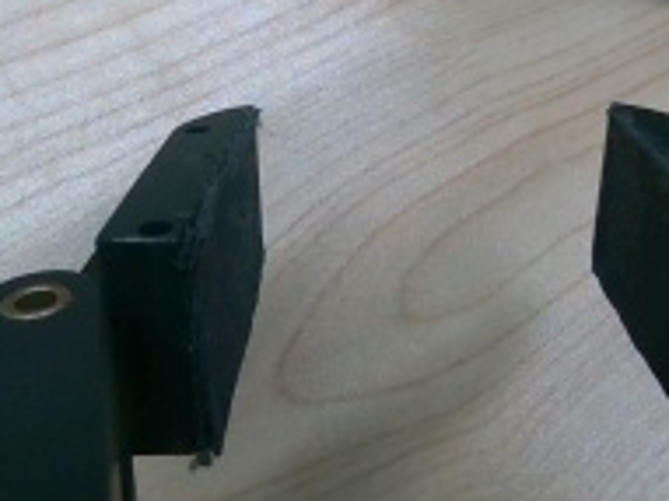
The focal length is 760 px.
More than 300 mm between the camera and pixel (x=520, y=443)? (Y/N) N.
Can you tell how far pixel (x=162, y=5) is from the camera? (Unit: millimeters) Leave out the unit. 129
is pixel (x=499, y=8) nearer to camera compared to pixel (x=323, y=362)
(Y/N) N.
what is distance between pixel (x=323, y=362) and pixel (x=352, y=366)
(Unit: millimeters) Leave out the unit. 4
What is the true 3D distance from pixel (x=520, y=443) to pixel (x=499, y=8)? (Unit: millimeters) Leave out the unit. 75
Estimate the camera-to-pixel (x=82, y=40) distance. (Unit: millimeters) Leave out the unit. 126
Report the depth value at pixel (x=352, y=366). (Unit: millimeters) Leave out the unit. 114
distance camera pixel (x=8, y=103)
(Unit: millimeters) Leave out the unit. 122
